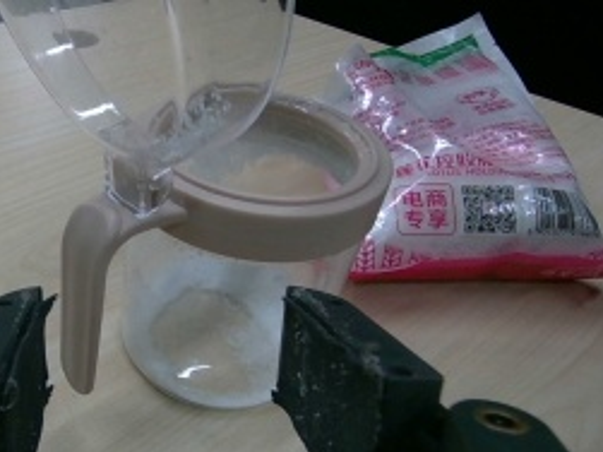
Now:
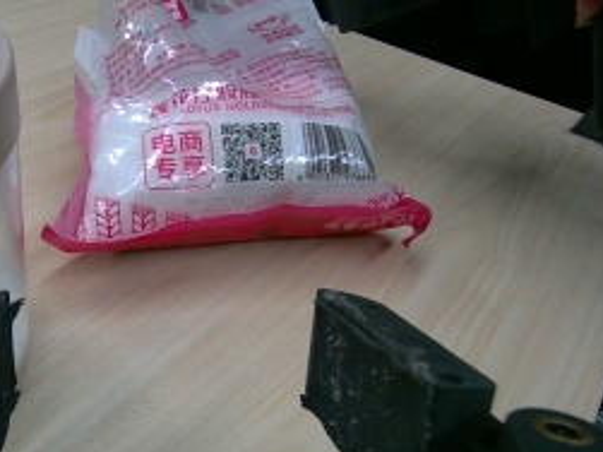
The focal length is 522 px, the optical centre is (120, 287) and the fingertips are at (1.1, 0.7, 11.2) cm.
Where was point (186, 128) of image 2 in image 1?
[431, 188]
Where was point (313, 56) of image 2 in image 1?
[527, 127]
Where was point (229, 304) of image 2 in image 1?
[459, 330]
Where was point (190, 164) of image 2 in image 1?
[435, 216]
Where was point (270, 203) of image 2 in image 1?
[499, 250]
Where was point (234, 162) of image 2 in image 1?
[473, 216]
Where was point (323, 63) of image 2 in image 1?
[538, 134]
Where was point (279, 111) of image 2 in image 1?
[511, 176]
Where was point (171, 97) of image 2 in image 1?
[415, 161]
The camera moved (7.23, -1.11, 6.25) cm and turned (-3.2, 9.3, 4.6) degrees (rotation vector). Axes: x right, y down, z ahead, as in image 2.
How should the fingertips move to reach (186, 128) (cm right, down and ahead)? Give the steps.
In image 1: (431, 188)
Lens distortion: small
Corrected for the turn = (431, 188) rotated by (3.2, -9.3, -4.6) degrees = (319, 146)
Parallax in x = 319 - 186 = 133 px
Pixels from centre = 319 - 120 = 199 px
Depth = (focal length * move right - pixels from centre * move ahead) / parallax = (522 * 7.23 - 199 * 6.25) / 133 = (3774.06 - 1243.75) / 133 = 2530.31 / 133 = 19.0 cm
Right of the camera = (x - centre x) * depth / focal length = (186 - 120) * 19.0 / 522 = 2.4 cm
Down from the camera = (y - centre y) * depth / focal length = (128 - 287) * 19.0 / 522 = -5.8 cm
From the fingertips = (right, down, depth) - fingertips = (2.4, -5.8, 19.0) - (1.1, 0.7, 11.2) = (1.3, -6.5, 7.8) cm
Between the fingers? no
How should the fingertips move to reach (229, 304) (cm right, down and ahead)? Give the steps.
In image 1: (459, 330)
Lens distortion: small
Corrected for the turn = (459, 330) rotated by (3.2, -9.3, -4.6) degrees = (350, 277)
Parallax in x = 350 - 229 = 121 px
Pixels from centre = 350 - 120 = 230 px
Depth = (focal length * move right - pixels from centre * move ahead) / parallax = (522 * 7.23 - 230 * 6.25) / 121 = (3774.06 - 1437.5) / 121 = 2336.56 / 121 = 19.3 cm
Right of the camera = (x - centre x) * depth / focal length = (229 - 120) * 19.3 / 522 = 4.0 cm
Down from the camera = (y - centre y) * depth / focal length = (304 - 287) * 19.3 / 522 = 0.6 cm
From the fingertips = (right, down, depth) - fingertips = (4.0, 0.6, 19.3) - (1.1, 0.7, 11.2) = (2.9, -0.1, 8.1) cm
Between the fingers? no
